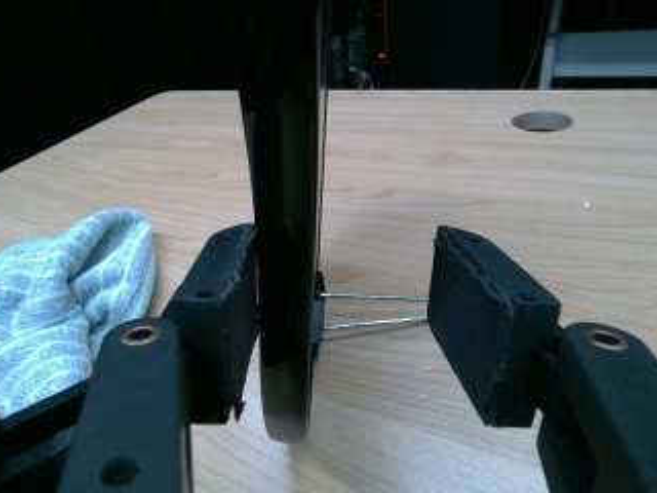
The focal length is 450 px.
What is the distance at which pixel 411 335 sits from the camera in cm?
22.4

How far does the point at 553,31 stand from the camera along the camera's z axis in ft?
5.078

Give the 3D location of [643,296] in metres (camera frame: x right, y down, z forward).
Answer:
(0.156, 0.025, 0.227)

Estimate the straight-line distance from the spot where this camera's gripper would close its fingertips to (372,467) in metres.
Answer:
0.100

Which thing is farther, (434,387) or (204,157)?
(204,157)

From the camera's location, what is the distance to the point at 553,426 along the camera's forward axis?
72mm

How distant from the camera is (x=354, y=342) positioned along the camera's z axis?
0.740 feet

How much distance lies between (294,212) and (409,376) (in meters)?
0.149

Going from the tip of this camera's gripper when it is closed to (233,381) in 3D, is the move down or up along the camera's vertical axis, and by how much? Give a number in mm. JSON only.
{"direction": "down", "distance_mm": 17}

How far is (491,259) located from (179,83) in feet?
4.993

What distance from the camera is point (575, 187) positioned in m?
0.314

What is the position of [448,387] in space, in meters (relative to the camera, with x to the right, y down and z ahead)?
(0.052, 0.062, 0.198)

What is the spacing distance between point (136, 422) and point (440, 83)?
1.866 metres

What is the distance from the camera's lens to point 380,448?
17.8 centimetres

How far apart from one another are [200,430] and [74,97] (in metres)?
1.254

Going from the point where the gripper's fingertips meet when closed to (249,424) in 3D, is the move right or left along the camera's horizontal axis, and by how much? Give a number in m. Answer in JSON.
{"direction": "left", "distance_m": 0.038}

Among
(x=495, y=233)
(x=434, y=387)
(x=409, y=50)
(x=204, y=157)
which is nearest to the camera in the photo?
(x=434, y=387)

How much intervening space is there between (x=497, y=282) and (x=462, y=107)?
421 mm

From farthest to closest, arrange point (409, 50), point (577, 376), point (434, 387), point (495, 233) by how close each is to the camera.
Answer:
point (409, 50), point (495, 233), point (434, 387), point (577, 376)

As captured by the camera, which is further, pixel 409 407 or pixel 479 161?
pixel 479 161

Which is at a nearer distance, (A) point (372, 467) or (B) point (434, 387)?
(A) point (372, 467)

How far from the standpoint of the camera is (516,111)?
0.435m

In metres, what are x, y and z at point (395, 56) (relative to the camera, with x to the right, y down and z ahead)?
(0.276, -0.794, 1.873)

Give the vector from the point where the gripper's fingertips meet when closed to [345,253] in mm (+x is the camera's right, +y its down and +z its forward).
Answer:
(7, -2, 174)

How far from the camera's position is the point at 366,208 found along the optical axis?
328 mm

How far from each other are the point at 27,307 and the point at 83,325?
0.031 metres

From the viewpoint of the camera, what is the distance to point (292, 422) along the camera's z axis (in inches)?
4.42
